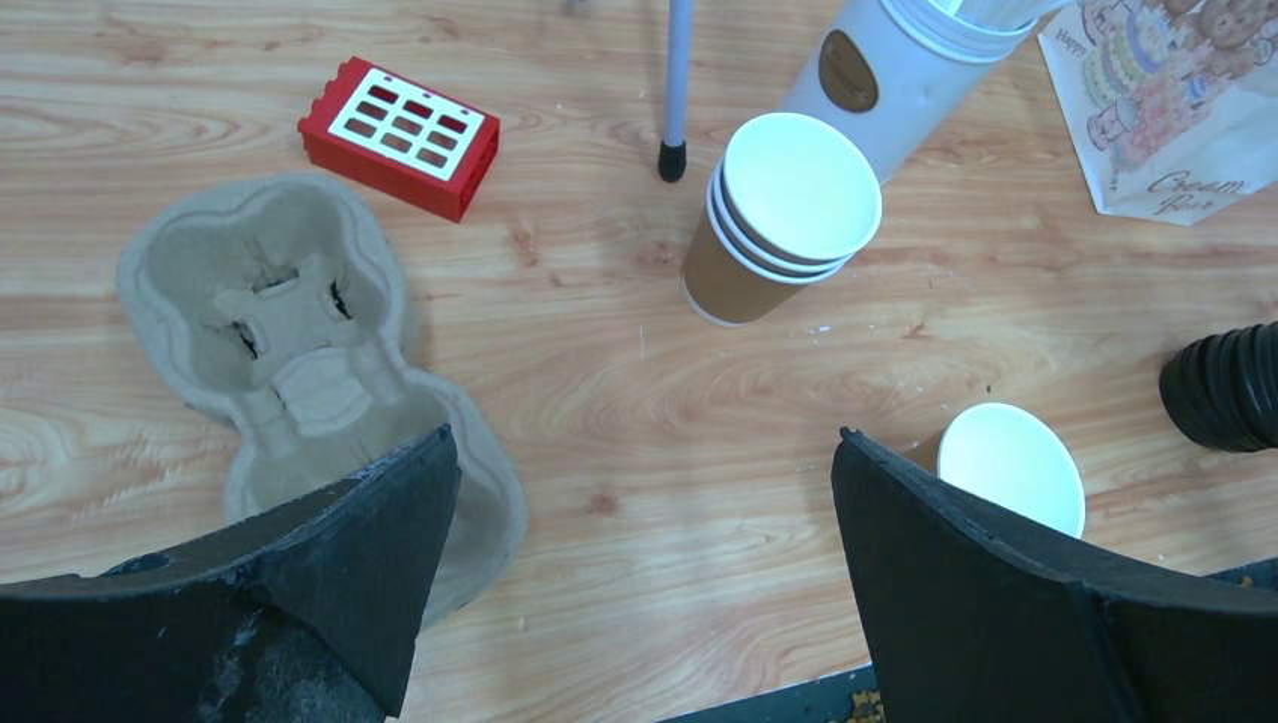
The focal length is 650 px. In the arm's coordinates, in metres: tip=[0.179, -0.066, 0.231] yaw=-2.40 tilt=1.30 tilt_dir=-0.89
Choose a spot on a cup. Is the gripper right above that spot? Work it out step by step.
Cup: at (791, 214)
Spot straight below the gripper: (544, 558)
Error right in the image ≈ 0.100 m
Error up in the image ≈ 0.158 m
Image right, in the arm's axes = (cos(yaw), sin(yaw)) = (cos(-2.40), sin(-2.40)) = (-0.737, -0.675)
Image up, in the arm's axes = (-sin(yaw), cos(yaw)) = (0.675, -0.737)
Move = error right × image right + error up × image up = 0.100 × (-0.737, -0.675) + 0.158 × (0.675, -0.737) = (0.033, -0.184) m
Target = tip + move = (0.179, -0.066) + (0.033, -0.184) = (0.212, -0.250) m
Distance to move = √(0.033² + (-0.184)²) = 0.187 m
Lined up (within 0.02 m)? 0.187 ≥ 0.02, so no
